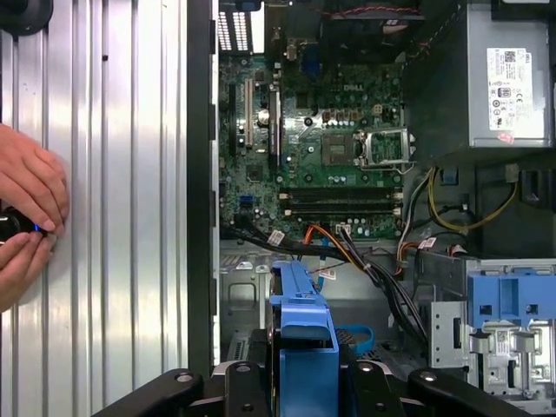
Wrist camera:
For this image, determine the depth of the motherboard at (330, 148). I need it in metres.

approx. 0.457 m

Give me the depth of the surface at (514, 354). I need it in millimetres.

approx. 317 mm

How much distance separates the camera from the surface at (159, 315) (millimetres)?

approx. 464 mm

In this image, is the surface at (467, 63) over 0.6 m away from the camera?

no

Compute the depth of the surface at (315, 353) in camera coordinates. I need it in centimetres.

approx. 12.1 cm

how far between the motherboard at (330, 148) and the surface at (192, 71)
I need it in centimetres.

approx. 21.9 cm

